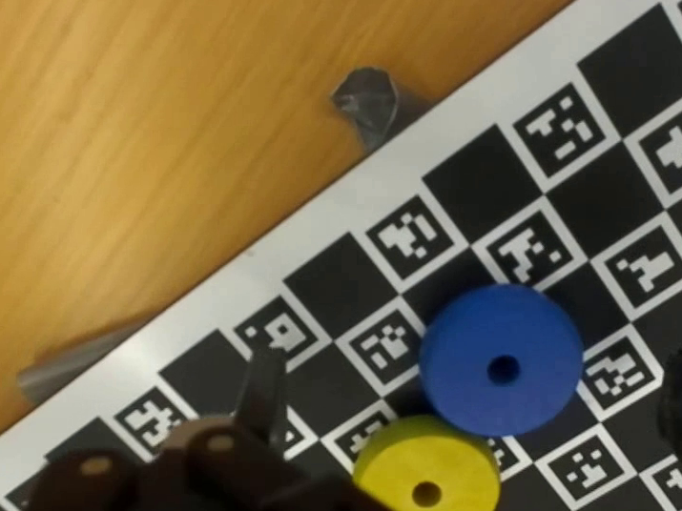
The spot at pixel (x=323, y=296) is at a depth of 17 cm.
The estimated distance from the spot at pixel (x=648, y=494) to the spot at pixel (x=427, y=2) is 14 cm.
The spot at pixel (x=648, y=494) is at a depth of 19 cm.
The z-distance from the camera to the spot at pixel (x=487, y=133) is 16 cm.
